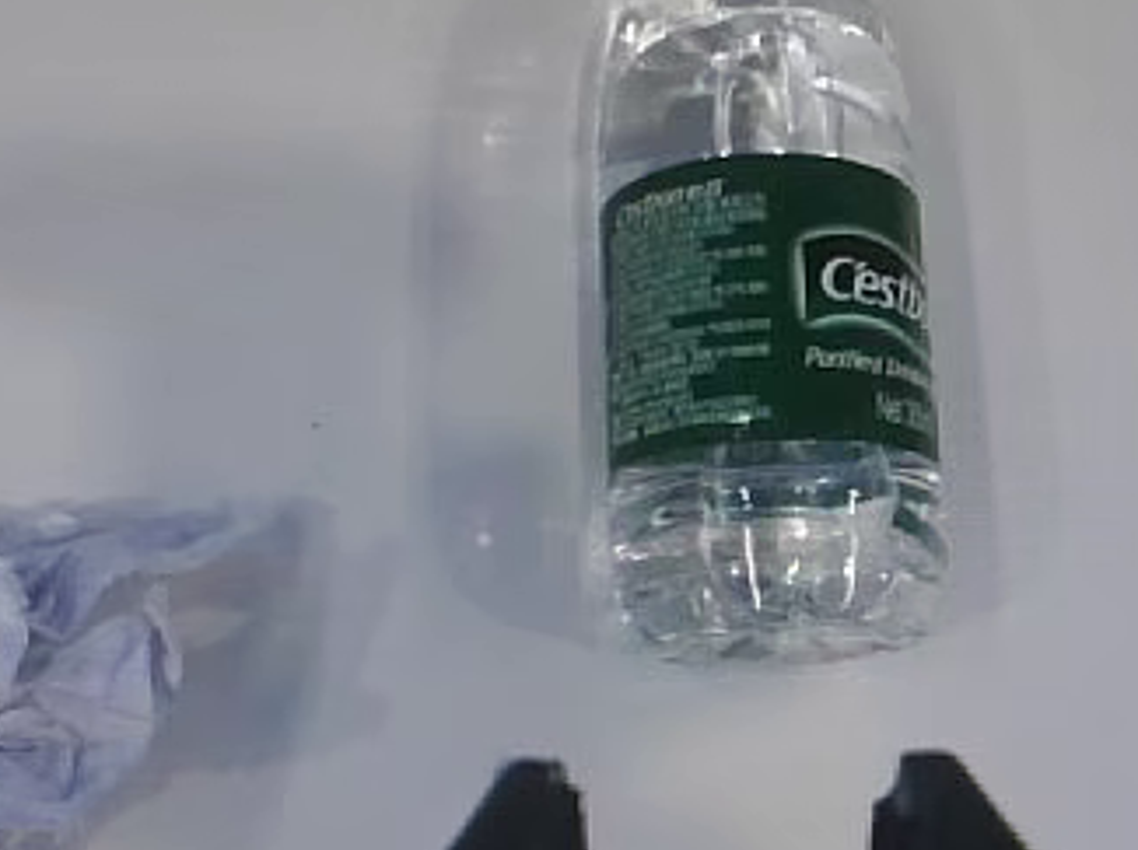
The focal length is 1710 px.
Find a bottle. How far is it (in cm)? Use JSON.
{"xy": [775, 463], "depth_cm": 28.7}
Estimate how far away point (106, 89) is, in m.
0.353
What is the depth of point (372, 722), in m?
0.323
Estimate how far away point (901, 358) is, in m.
0.300
